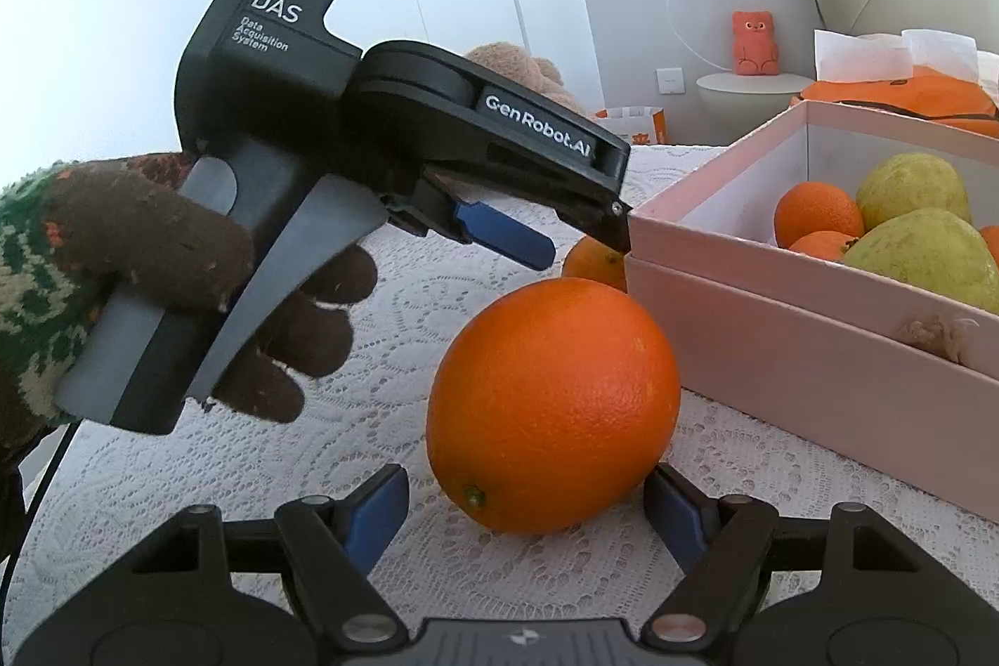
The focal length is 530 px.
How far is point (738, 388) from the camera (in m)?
0.170
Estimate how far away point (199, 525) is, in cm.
7.3
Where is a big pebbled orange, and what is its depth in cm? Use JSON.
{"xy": [554, 405], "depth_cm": 11.1}
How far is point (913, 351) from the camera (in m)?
0.111
